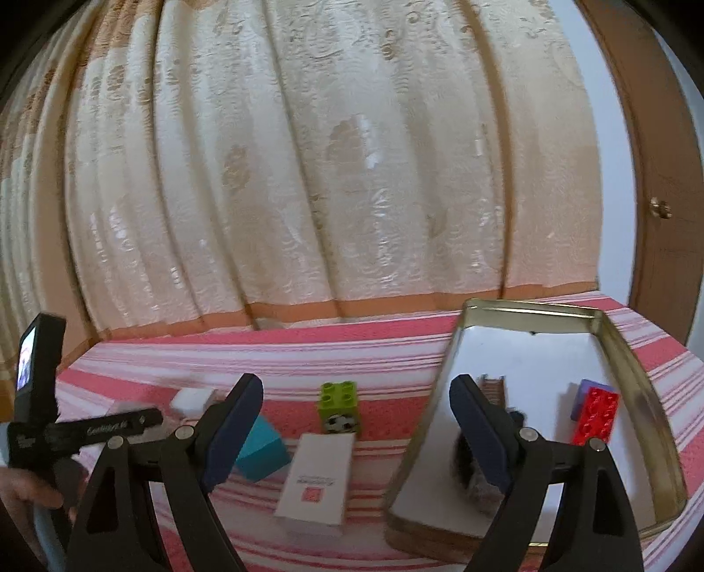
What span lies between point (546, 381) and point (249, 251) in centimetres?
43.7

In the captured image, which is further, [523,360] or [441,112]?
[441,112]

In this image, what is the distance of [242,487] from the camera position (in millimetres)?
161

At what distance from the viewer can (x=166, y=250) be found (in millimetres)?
367

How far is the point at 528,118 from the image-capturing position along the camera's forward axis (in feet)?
0.888

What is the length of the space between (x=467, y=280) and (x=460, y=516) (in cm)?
34.6

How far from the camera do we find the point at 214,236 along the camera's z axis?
1.225ft

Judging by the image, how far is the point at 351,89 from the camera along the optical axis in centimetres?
28.4

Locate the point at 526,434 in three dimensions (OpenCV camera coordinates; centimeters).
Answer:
(5.4, 4.1, 6.5)

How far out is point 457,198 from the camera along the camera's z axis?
35.2 centimetres

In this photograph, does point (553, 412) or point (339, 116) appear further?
point (339, 116)

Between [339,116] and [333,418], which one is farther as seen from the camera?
[339,116]

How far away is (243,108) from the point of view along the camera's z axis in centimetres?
28.9

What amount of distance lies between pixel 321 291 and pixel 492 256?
272 millimetres

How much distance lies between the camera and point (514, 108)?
10.34 inches

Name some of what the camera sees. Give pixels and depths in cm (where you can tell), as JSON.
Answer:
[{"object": "gold tin tray", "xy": [633, 374]}, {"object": "wooden door", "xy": [651, 176]}, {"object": "red brick", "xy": [596, 416]}, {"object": "white card box", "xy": [319, 477], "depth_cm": 14.7}]

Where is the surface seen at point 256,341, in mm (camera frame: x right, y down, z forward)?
(-151, 59, 394)

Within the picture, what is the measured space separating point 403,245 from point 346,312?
138 millimetres
